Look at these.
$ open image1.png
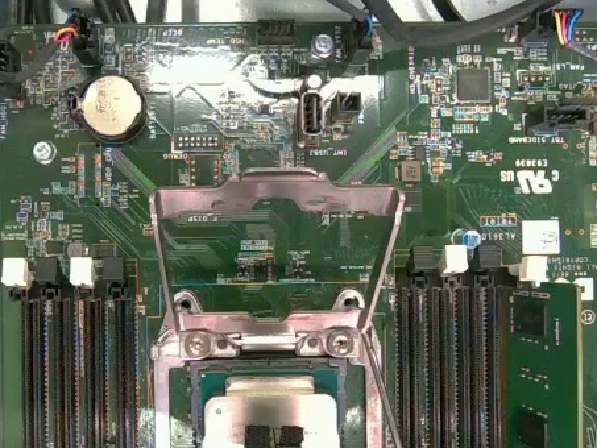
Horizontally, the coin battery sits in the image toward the left.
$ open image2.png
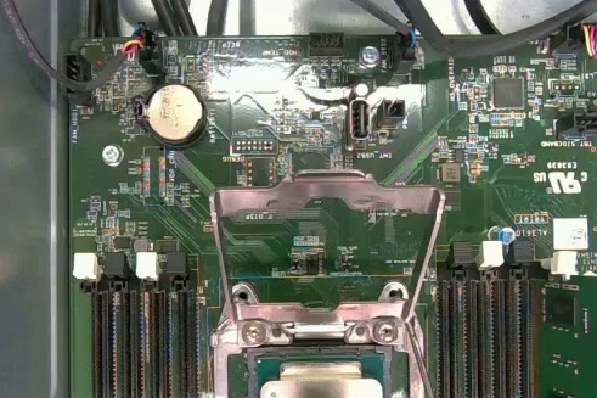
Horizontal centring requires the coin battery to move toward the right.
